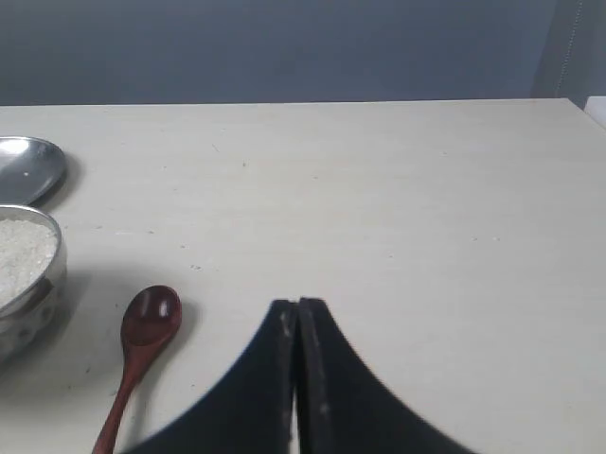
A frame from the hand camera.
[request] After a horizontal flip of this frame, like a selfie preview, where would the bowl at (28, 312) appear: left or right?
[reply] Right.
[request] If the gripper needs to retreat from the spoon at (152, 317), does it go right or left from the camera's viewpoint?
[reply] Right.
[request] Is nudging the spoon at (152, 317) to the right in the camera frame the way to close the gap between it and the gripper?
[reply] Yes.
[request] Cutting the print down the middle and keeping only the left piece, would you still have most of the bowl at (28, 312)?
[reply] Yes.
